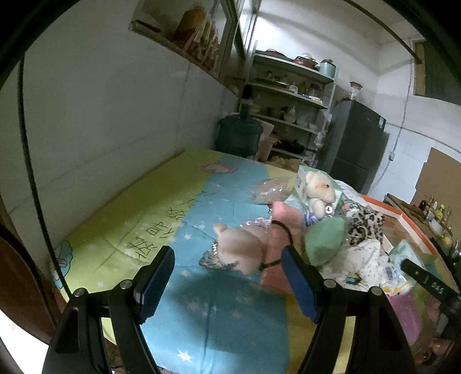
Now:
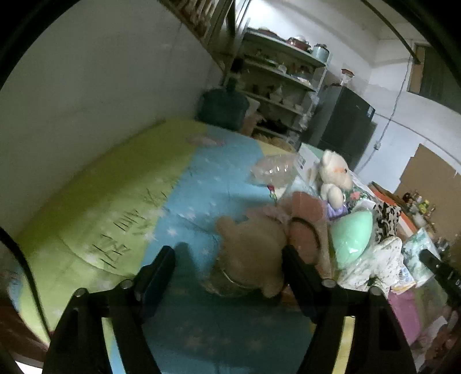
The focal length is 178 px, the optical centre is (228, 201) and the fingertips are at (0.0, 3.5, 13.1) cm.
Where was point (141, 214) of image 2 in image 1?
[165, 225]
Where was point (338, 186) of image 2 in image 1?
[321, 199]
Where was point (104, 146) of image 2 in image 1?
[134, 175]
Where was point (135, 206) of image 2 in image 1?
[161, 220]
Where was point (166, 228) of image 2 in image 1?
[183, 234]
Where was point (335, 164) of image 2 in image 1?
[316, 181]
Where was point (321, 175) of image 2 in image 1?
[306, 192]
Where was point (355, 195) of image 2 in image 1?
[345, 207]
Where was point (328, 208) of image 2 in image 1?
[311, 218]
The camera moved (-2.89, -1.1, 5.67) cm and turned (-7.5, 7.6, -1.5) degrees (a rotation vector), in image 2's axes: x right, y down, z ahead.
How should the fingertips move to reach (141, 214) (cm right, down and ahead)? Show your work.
In image 1: (165, 225)
Lens distortion: small
With the camera's turn undone = (165, 225) rotated by (7.5, -7.6, 1.5) degrees = (137, 200)
Shift in y = 200 − 214 = -14 px
Pixels from centre = 200 − 201 = -1 px
Depth = (focal length × move down − pixels from centre × move ahead) ÷ shift = (178 × (-1.1) − (-1) × 5.67) ÷ (-14) = (-195.8 − (-5.67)) ÷ (-14) = -190.13 ÷ (-14) = 13.6 cm
Right of the camera ≈ -7.4 cm
Down from the camera ≈ 1.2 cm
Offset = (right, down, depth) − fingertips = (-7.4, 1.2, 13.6) − (0.0, 3.5, 13.1) = (-7.4, -2.3, 0.5) cm
Would closing now pinch that exact spot? no
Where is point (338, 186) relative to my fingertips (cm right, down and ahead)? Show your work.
In image 1: (321, 199)
Lens distortion: too large to triangulate
Depth by eye ≈ 17.3 cm
Right of the camera ≈ 12.4 cm
Down from the camera ≈ -1.6 cm
Offset = (right, down, depth) − fingertips = (12.4, -1.6, 17.3) − (0.0, 3.5, 13.1) = (12.4, -5.1, 4.2) cm
Would closing now pinch that exact spot? no
